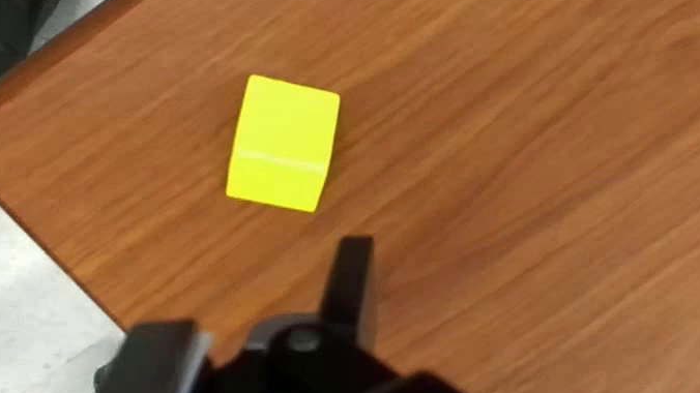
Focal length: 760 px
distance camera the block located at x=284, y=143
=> 24.7 cm
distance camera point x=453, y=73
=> 25.2 cm
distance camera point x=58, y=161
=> 25.6 cm
